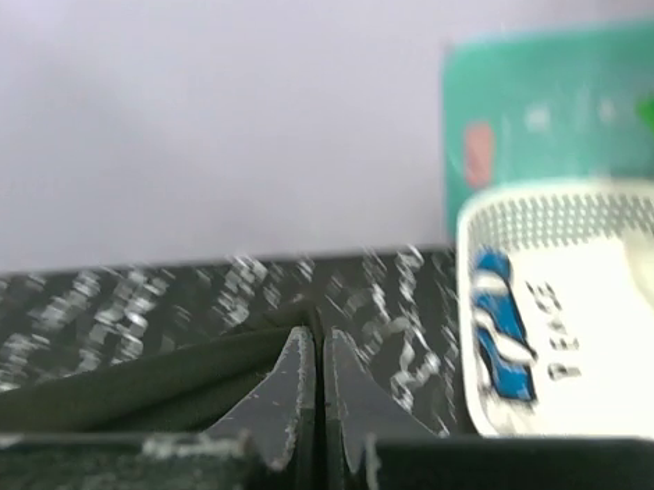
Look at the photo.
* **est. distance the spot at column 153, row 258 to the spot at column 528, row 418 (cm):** 53
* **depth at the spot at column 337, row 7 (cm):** 52
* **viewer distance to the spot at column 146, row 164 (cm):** 66
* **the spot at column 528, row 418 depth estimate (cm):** 46
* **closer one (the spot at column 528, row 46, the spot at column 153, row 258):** spot at column 528, row 46
